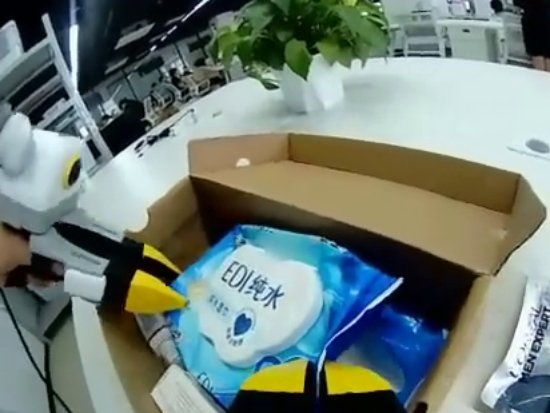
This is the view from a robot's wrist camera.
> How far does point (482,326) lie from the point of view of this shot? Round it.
approx. 14 cm
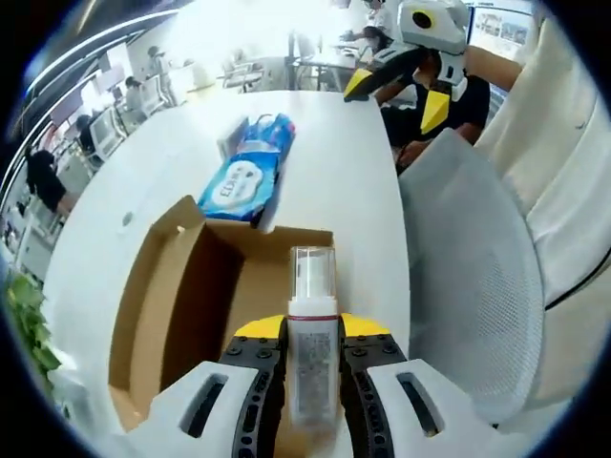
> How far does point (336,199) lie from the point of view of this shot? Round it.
approx. 35 cm
